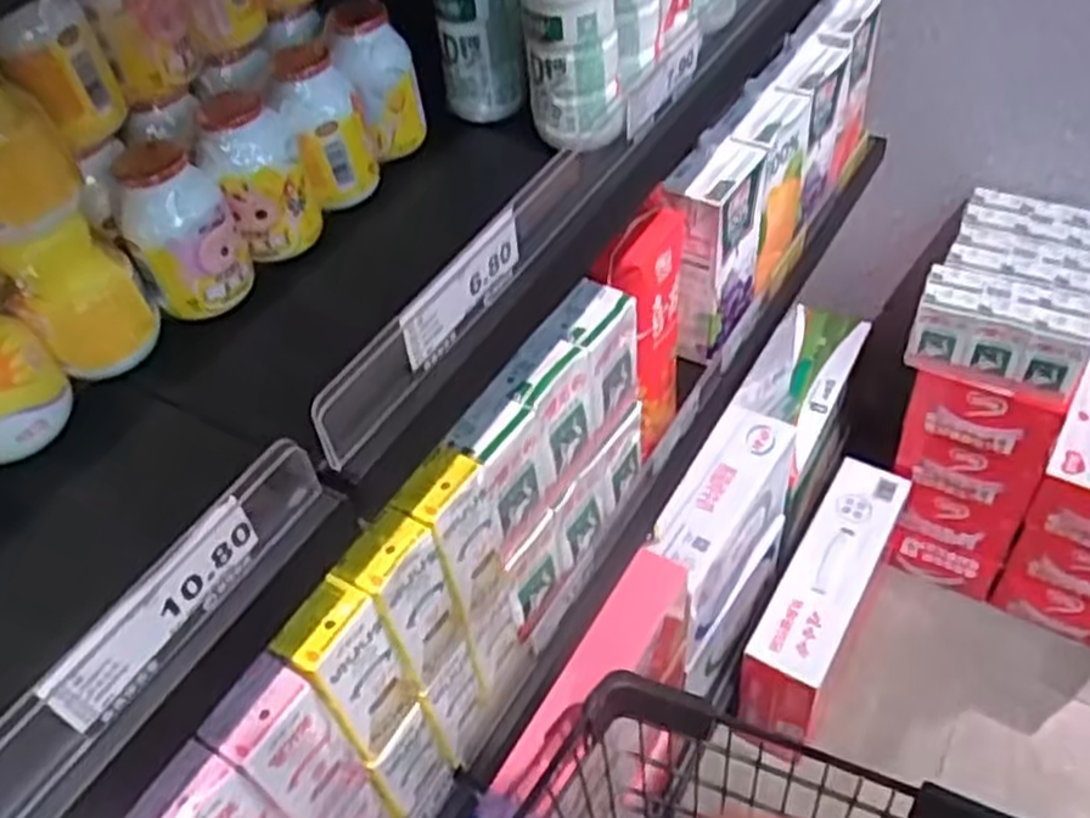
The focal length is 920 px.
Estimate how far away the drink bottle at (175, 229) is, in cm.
44.9
